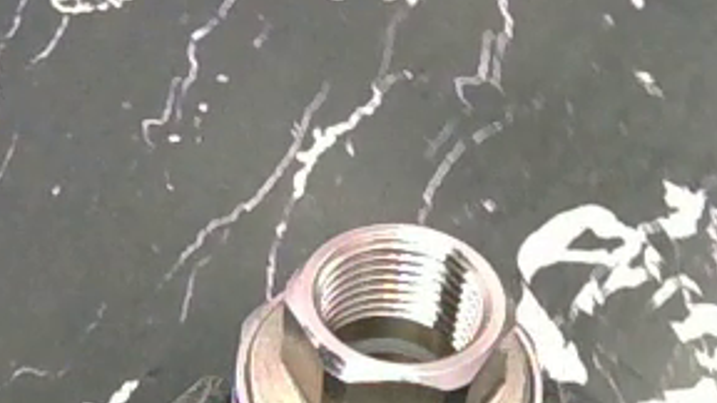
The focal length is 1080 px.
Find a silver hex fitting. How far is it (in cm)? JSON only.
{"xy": [387, 386], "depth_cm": 12.2}
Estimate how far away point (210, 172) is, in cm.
22.8
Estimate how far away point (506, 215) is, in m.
0.206
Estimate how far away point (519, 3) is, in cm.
22.1
